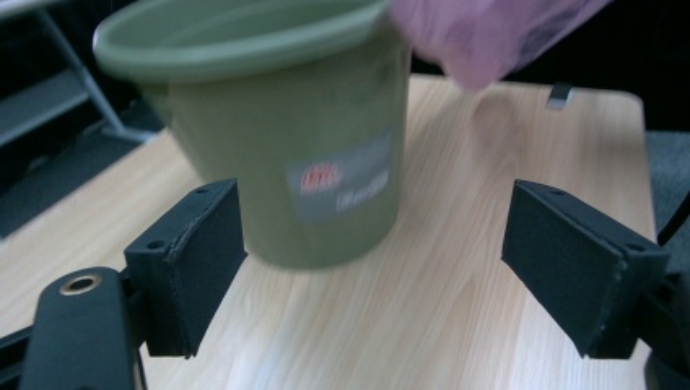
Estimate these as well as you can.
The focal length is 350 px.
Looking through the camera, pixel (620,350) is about 6.2 centimeters away.
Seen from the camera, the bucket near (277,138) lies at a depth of 20.8 centimeters.
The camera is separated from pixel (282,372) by 24.6 centimeters.
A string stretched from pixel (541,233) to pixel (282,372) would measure 22.3 centimeters.
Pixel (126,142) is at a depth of 187.1 centimeters.
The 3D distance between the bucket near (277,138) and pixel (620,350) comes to 18.2 centimeters.
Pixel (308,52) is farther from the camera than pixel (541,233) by 9.9 centimeters.
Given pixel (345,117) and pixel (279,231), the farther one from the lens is pixel (279,231).
